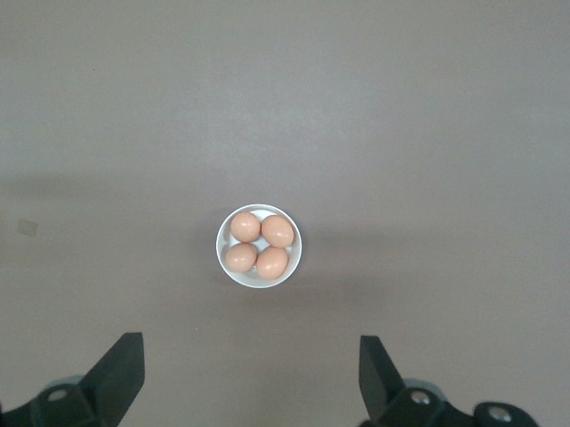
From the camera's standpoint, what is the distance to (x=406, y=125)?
53.8 cm

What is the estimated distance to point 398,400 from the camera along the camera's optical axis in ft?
0.349

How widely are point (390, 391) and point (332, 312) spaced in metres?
0.469

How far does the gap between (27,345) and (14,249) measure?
0.157 m

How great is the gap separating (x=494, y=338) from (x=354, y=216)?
0.950 feet

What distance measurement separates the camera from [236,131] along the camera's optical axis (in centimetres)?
54.1

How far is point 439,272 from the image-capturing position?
1.845ft

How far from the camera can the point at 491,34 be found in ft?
1.714

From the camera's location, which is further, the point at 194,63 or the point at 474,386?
the point at 474,386

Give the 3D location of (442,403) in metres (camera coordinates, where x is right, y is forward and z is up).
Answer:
(0.045, 0.104, -0.054)

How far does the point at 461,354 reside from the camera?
57.3cm

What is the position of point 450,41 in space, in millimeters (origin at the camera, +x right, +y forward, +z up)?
(237, 524, 247)

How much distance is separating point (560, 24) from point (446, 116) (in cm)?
19.9

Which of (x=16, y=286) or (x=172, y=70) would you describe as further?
(x=16, y=286)

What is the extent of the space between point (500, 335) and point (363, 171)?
1.087 ft

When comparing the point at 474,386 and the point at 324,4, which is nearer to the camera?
the point at 324,4

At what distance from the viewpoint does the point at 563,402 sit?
577 mm

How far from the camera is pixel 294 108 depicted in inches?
21.12

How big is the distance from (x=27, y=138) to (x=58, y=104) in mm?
72

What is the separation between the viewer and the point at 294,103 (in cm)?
53.6

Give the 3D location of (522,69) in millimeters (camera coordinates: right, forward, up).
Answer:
(342, 528, 207)
